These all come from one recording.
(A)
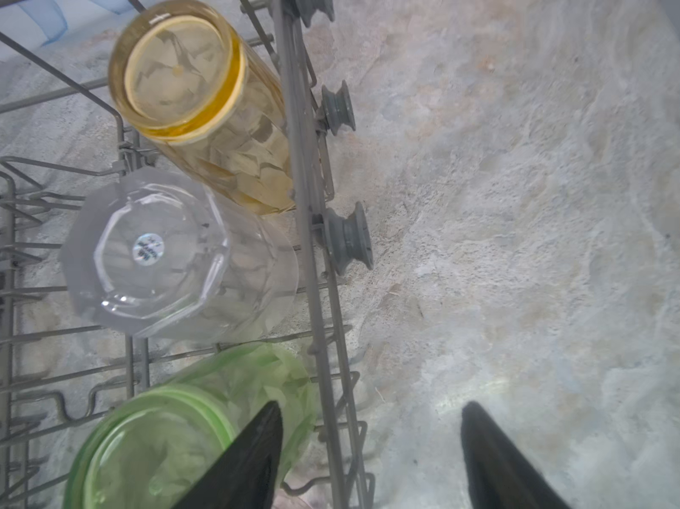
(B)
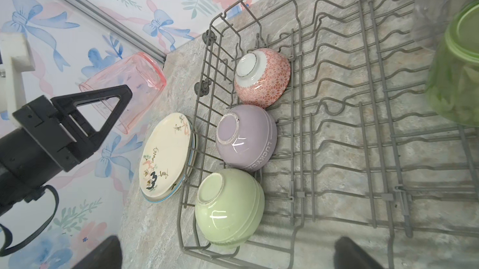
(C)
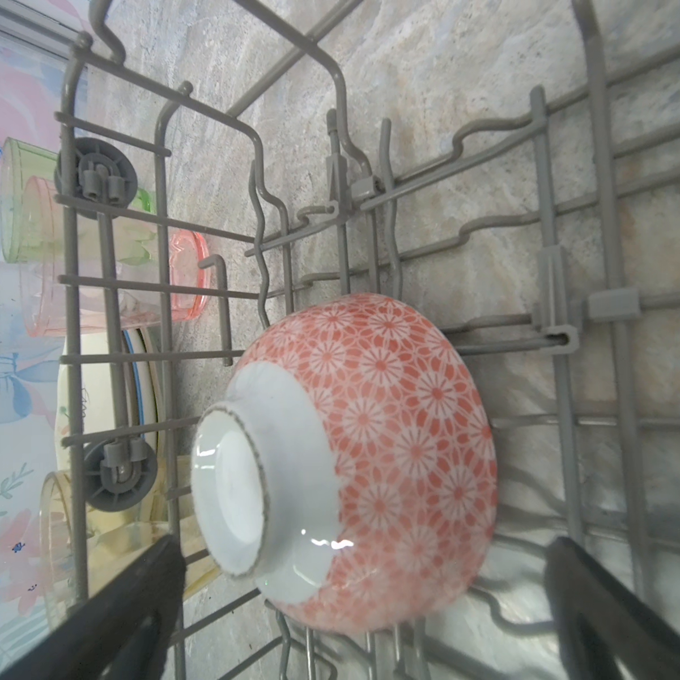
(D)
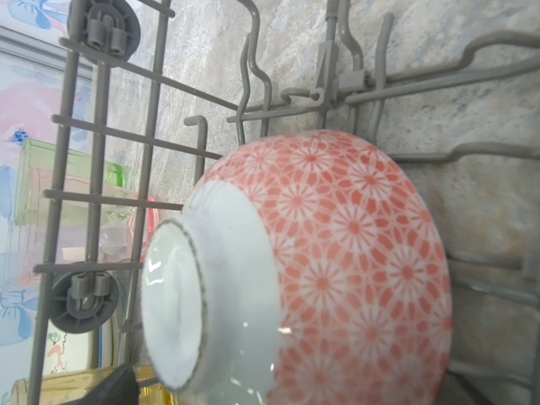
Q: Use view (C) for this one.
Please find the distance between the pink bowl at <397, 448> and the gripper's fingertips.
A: Looks like 2.6 cm.
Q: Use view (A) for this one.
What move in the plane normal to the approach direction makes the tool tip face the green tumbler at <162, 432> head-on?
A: It needs 7.8 cm to the left and 1.7 cm down.
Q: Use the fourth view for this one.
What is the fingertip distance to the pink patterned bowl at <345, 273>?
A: 4.6 cm in a straight line.
